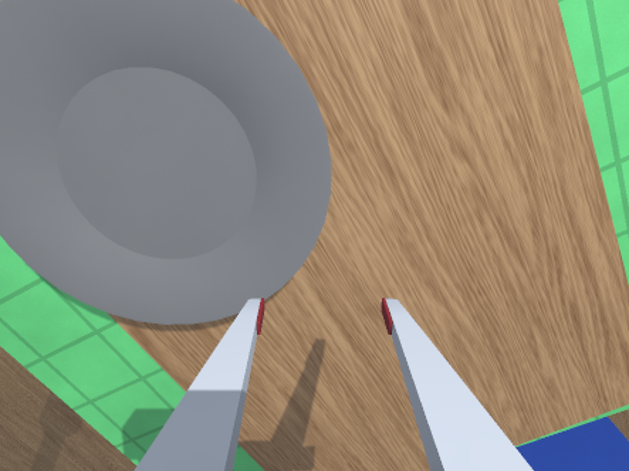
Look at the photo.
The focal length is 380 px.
**Which sits in front relative to the camera, the surface at 602,424 or the surface at 493,156?
[1] the surface at 493,156 [2] the surface at 602,424**
[1] the surface at 493,156

**Find which of the surface at 68,46 and the surface at 496,186 lies farther from the camera.
[1] the surface at 496,186 [2] the surface at 68,46**
[1] the surface at 496,186

**For this image, determine the depth of the surface at 186,87.
[1] 89 millimetres [2] 45 millimetres [3] 179 millimetres**
[3] 179 millimetres

**Range to the plate at 142,142?
[1] 339 millimetres [2] 189 millimetres [3] 610 millimetres [4] 105 millimetres**
[2] 189 millimetres

**How far is the plate at 142,142 to the surface at 457,90?
[1] 78 millimetres [2] 157 millimetres [3] 315 millimetres [4] 633 millimetres**
[2] 157 millimetres

**Please compute the straight-line distance between the surface at 186,87 and the surface at 68,46.
[1] 11 millimetres [2] 50 millimetres [3] 24 millimetres**
[2] 50 millimetres

**Where along the depth axis is the surface at 457,90, counting from the camera?
[1] 186 millimetres [2] 22 millimetres [3] 45 millimetres [4] 92 millimetres**
[1] 186 millimetres

**At what distance from the camera does the surface at 327,224 appear?
[1] 403 millimetres [2] 760 millimetres [3] 114 millimetres [4] 214 millimetres**
[4] 214 millimetres

